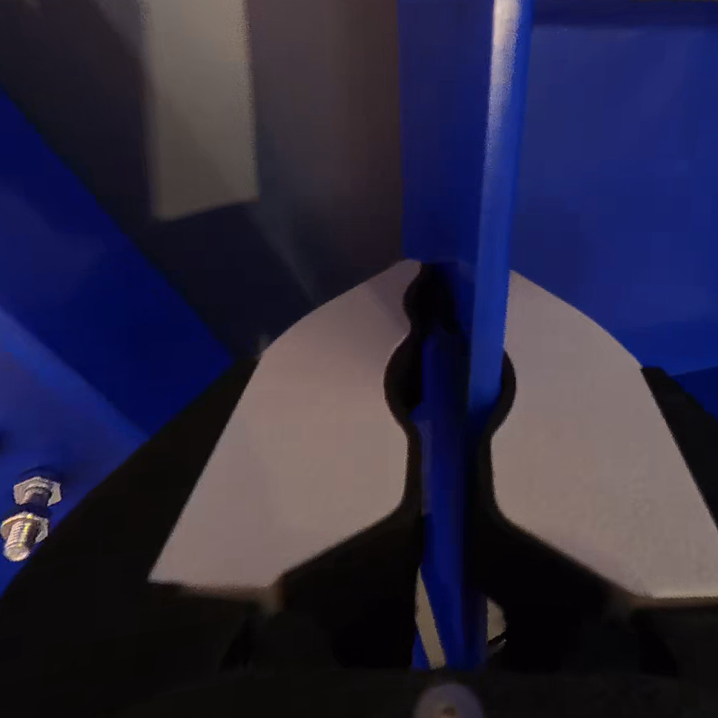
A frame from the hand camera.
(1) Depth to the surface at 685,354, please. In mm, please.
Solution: I'd say 222 mm.
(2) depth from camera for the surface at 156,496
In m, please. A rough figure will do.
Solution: About 0.08 m from the camera.
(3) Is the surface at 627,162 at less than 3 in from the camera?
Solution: Nope
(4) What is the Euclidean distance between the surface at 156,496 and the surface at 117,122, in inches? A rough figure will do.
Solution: They're about 5 in apart.
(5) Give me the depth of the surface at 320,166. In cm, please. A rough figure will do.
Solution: It's about 19 cm away.
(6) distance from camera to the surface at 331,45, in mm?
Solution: Somewhere near 175 mm.
